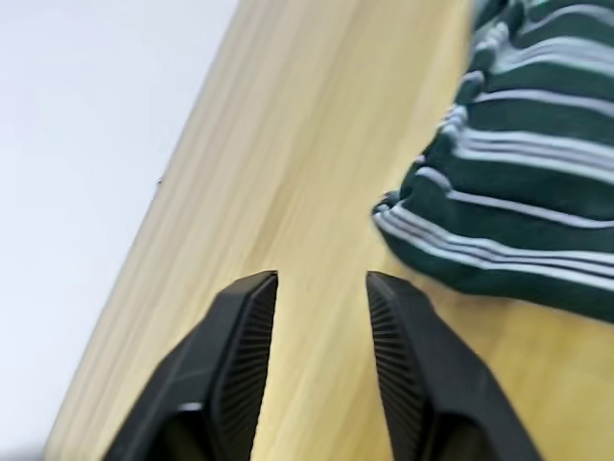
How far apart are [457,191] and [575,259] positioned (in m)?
0.06

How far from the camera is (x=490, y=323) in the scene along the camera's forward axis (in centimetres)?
13.0

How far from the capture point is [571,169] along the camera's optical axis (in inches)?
4.80

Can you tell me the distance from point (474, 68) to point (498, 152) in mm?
65

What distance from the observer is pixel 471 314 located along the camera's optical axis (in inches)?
5.32

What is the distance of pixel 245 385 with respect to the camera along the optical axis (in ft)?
0.21

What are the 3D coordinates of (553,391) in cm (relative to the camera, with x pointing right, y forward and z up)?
(9.1, 10.8, -5.3)

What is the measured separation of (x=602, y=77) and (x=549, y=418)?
0.469 feet

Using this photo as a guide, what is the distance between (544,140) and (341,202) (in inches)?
4.85

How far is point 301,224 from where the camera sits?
24.5cm

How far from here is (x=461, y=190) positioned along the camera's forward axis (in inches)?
5.87

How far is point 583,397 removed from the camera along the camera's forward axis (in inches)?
4.02

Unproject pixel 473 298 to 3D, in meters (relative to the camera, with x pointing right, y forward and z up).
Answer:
(0.076, 0.138, -0.023)

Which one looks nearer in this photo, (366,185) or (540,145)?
(540,145)

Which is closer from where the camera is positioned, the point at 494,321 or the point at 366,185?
the point at 494,321

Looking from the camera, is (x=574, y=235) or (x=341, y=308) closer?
(x=574, y=235)

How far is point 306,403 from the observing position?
0.592 ft

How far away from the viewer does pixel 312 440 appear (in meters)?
0.17

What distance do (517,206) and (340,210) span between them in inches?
4.48

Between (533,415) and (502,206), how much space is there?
0.09 m

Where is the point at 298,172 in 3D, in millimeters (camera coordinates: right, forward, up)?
(-12, 272, 72)
